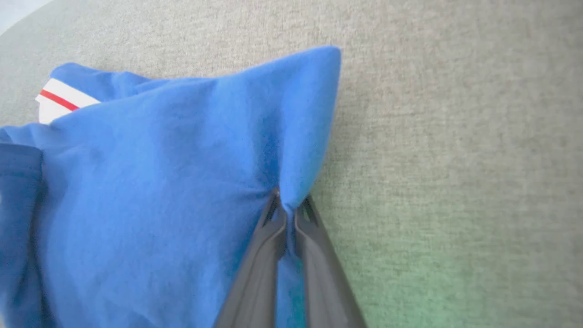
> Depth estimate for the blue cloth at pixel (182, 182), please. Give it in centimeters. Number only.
9.7
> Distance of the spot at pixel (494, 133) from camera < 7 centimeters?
no
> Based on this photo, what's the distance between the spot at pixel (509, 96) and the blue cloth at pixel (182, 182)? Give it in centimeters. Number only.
14.1
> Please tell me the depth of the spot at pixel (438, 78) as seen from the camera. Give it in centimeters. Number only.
9.7
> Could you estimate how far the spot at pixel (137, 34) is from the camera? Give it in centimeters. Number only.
17.1
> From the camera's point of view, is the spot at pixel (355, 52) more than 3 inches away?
yes
